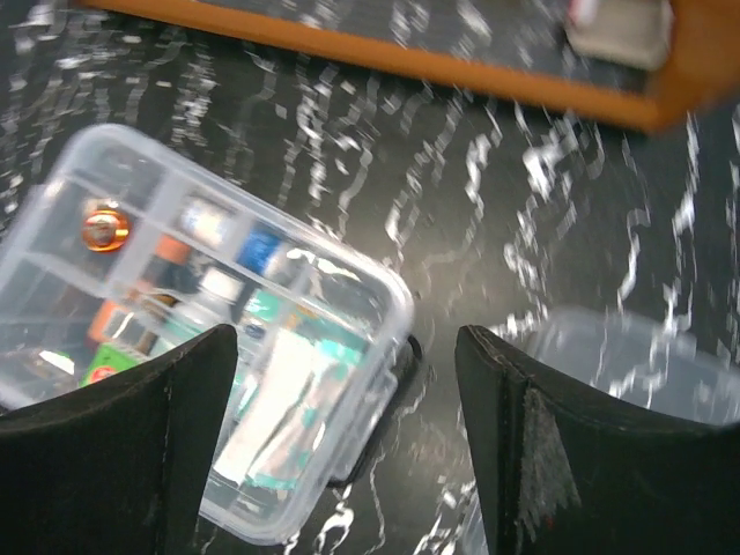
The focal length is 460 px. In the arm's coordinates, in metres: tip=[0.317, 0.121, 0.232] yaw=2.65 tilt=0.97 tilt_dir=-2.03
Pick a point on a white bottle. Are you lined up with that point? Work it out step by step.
White bottle: pixel (206, 309)
Where the gripper would land, going straight down: (360, 329)
Error right in the image ≈ -0.084 m
Error up in the image ≈ 0.012 m
Image right, in the arm's axes = (cos(yaw), sin(yaw)) = (cos(2.65), sin(2.65)) = (-0.882, 0.472)
Image up, in the arm's axes = (-sin(yaw), cos(yaw)) = (-0.472, -0.882)
Move = error right · image right + error up · image up = -0.084 · (-0.882, 0.472) + 0.012 · (-0.472, -0.882) = (0.068, -0.050) m
Target = tip + move = (0.317, 0.121) + (0.068, -0.050) = (0.385, 0.071) m
Length of the move = √(0.068² + (-0.050)²) = 0.084 m
Lined up (within 0.02 m)? 0.084 ≥ 0.02, so no
